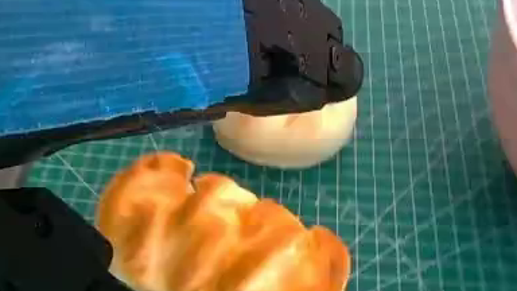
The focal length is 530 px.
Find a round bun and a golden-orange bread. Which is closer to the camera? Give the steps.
Round bun: pixel (304, 140), depth ≈ 25.5 cm
Golden-orange bread: pixel (221, 255), depth ≈ 20.1 cm
Depths: 20.1 < 25.5
Answer: golden-orange bread
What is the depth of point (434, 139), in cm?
29.3
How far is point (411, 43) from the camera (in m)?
0.337
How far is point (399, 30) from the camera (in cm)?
34.4
